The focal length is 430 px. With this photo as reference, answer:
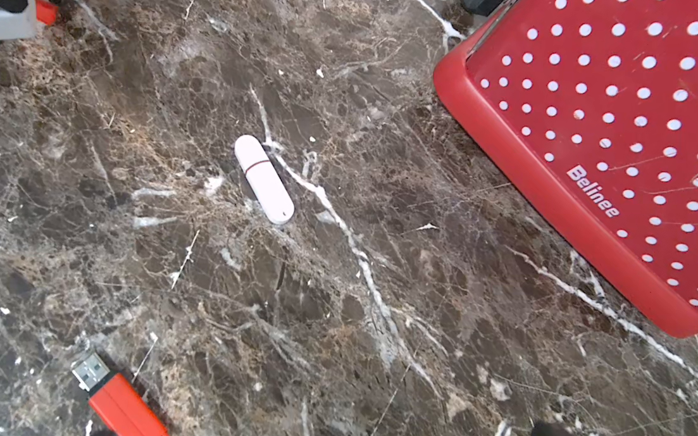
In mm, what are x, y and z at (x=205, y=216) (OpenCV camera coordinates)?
(-88, -1, 254)

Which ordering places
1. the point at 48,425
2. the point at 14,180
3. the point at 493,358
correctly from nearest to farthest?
1. the point at 48,425
2. the point at 14,180
3. the point at 493,358

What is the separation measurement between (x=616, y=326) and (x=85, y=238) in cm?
37.8

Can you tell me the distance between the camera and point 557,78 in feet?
0.92

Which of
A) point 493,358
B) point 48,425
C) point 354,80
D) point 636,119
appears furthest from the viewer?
point 354,80

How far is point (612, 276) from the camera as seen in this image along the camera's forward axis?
0.33 m

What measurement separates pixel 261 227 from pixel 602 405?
10.52 inches

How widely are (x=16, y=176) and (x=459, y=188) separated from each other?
0.953 ft

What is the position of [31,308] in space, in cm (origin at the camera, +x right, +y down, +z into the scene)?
(-15.9, 4.2, 20.6)

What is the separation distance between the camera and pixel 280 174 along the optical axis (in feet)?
0.93

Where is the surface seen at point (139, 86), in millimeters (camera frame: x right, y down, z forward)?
(-136, -80, 266)

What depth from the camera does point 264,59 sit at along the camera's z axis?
0.31 m

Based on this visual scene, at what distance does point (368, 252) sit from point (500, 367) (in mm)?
114

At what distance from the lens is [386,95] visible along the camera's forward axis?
0.34 meters

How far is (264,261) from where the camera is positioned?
25.8 centimetres

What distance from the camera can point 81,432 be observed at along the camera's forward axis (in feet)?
0.65

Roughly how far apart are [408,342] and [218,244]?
133 mm

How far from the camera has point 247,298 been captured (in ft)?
0.81

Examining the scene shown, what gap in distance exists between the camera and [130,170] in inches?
9.70

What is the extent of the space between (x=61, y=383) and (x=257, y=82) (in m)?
0.21

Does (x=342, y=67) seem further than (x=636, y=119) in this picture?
Yes

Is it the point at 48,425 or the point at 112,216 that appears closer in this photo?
the point at 48,425

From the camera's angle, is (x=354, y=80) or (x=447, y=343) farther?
(x=354, y=80)
